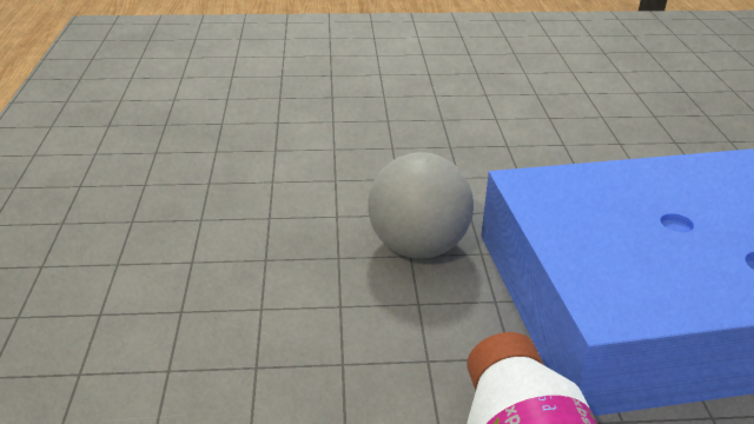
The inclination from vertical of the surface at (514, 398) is 65°.
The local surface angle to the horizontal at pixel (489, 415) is 53°.
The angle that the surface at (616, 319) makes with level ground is 0°.
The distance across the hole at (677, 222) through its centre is 0.6 inches.
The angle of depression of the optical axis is 35°.
